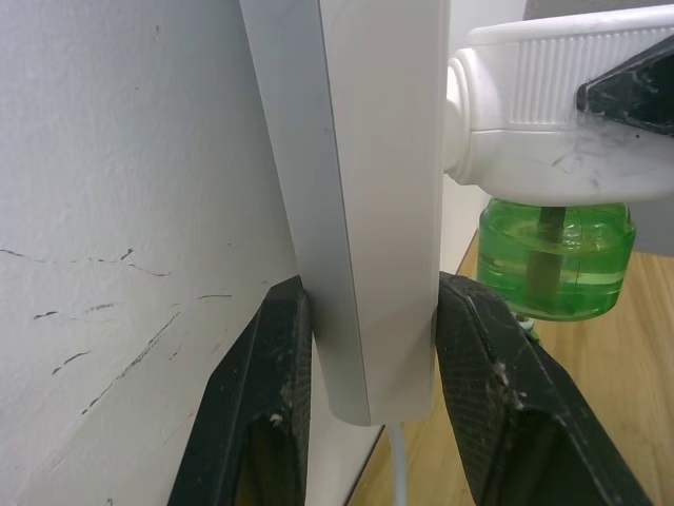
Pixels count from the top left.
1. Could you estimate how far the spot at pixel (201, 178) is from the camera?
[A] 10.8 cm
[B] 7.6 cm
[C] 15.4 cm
A
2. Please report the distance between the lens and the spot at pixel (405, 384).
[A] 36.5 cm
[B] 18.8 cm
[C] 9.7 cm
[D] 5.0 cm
C
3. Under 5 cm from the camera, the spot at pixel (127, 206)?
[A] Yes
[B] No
B
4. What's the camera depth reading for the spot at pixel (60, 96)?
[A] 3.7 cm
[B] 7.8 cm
B
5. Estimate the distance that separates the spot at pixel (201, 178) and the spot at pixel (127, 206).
2.1 cm
